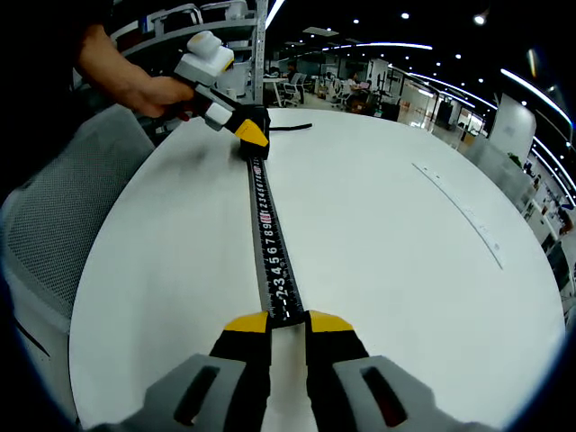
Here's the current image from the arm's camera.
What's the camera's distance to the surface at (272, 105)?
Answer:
3.79 m.
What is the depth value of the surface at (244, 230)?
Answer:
0.18 m.
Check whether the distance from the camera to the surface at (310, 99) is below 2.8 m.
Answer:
No.
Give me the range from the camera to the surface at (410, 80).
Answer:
3.59 m.
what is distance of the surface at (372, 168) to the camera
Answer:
0.30 m.
